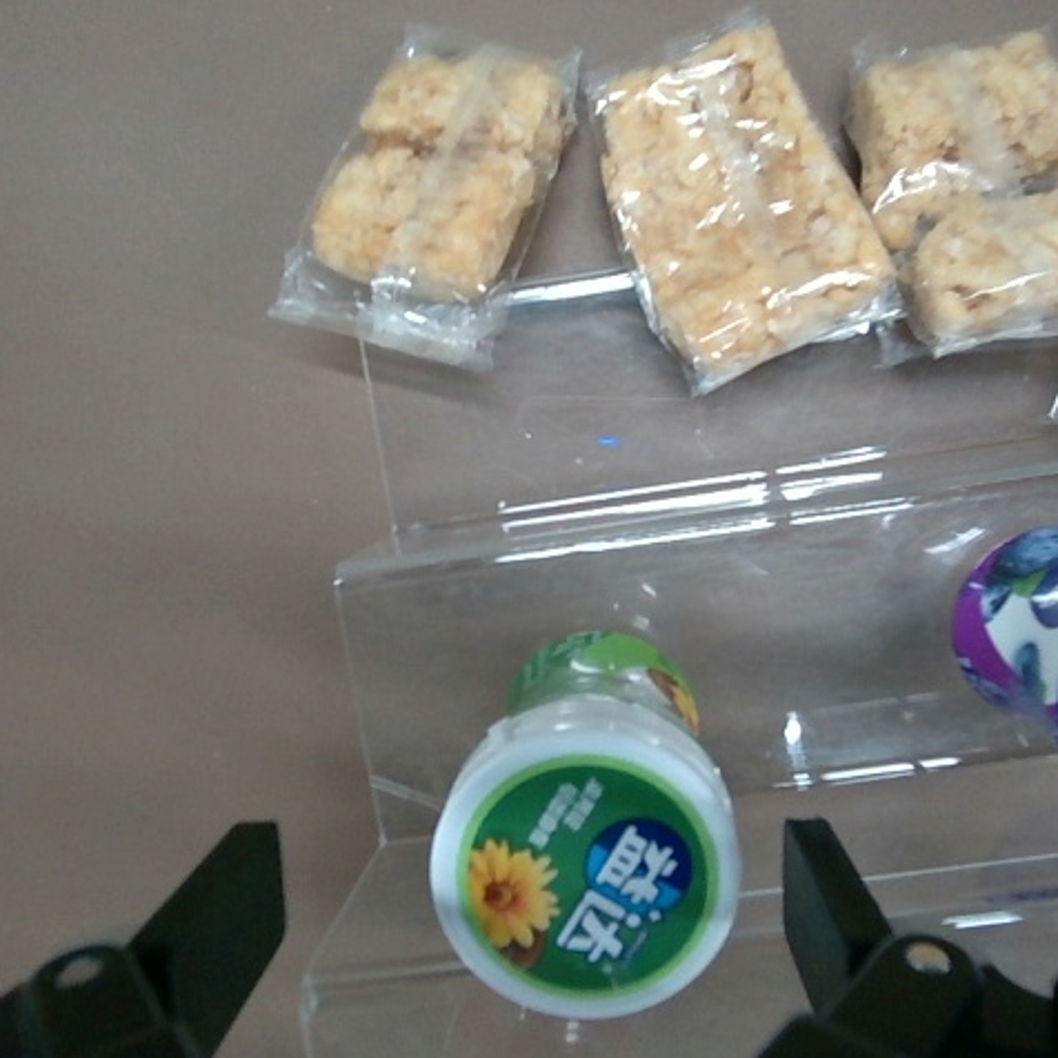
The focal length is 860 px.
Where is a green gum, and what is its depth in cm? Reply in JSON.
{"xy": [585, 854], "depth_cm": 14.8}
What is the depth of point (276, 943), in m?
0.137
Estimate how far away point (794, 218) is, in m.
0.258
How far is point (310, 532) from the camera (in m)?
0.318
